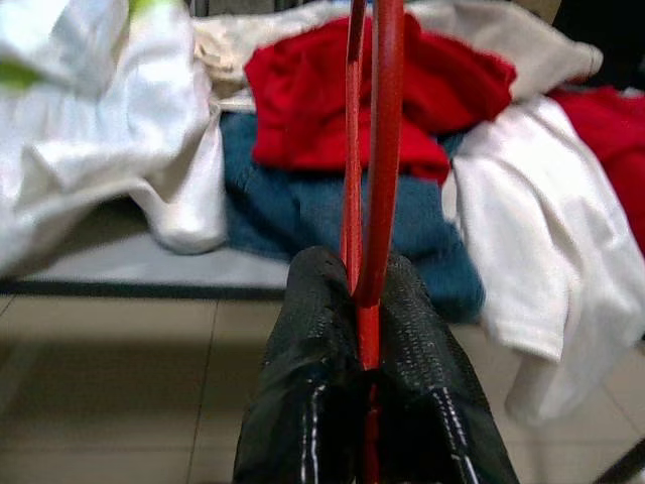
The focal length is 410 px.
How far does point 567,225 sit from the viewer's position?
0.281 metres

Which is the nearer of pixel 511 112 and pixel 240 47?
pixel 511 112

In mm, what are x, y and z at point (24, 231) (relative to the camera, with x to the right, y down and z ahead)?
(-165, -4, 227)

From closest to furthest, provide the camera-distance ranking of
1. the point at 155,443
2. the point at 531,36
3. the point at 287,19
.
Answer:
the point at 531,36
the point at 287,19
the point at 155,443

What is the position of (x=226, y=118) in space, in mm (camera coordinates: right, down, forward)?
(-76, -98, 330)

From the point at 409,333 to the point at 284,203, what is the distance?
21.0 cm

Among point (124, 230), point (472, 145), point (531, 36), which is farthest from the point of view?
point (531, 36)

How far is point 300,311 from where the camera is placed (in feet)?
0.211

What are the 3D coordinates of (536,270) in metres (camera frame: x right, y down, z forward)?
(0.143, 0.022, 0.263)

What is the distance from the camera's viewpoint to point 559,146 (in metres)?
0.341

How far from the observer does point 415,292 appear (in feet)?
0.229

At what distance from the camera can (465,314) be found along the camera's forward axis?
240 mm

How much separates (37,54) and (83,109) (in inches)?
1.99

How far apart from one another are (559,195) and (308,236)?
19.4 centimetres

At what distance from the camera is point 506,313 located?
250mm

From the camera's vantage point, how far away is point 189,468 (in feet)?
2.770

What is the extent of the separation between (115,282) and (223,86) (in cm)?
24.0

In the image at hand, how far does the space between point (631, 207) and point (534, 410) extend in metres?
0.195

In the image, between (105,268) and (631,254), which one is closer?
(105,268)

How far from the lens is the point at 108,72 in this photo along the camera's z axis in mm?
309

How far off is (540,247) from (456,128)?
0.401 ft

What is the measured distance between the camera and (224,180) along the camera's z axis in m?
0.299

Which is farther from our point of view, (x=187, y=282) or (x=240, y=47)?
(x=240, y=47)
